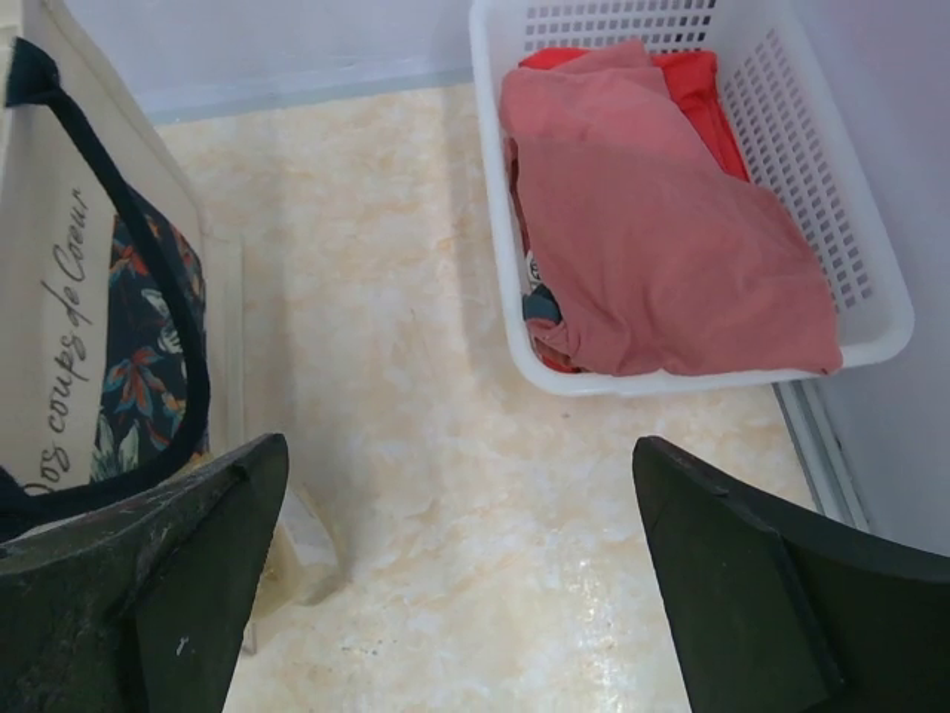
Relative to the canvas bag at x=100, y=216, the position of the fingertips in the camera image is lower.
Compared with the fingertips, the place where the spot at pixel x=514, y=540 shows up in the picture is lower.
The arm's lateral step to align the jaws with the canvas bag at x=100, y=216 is 0.208 metres left.
